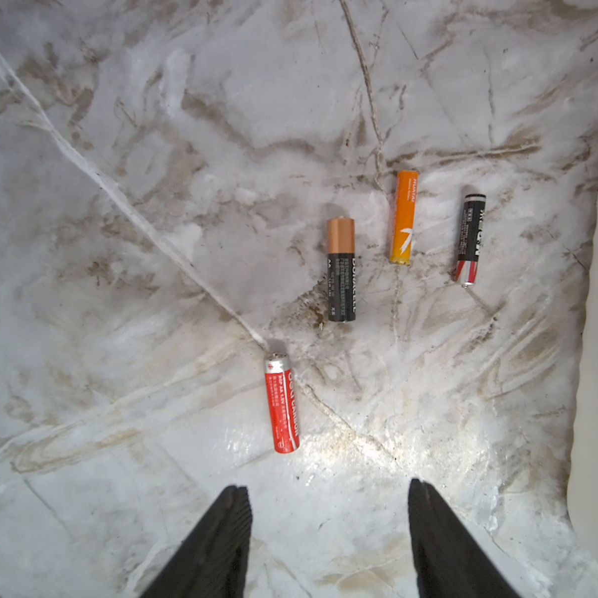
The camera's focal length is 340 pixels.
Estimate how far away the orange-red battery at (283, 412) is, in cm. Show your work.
Actual size ≈ 4.9 cm
Edge pixels: (276, 353), (288, 452)
Size in pixels = √((288 − 276)² + (452 − 353)²) = 100 px
Distance = focal length × actual size / size in pixels = 340 × 4.9 / 100 = 16.7 cm
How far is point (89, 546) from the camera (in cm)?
19.3
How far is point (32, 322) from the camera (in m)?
0.18
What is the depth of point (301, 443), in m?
0.19
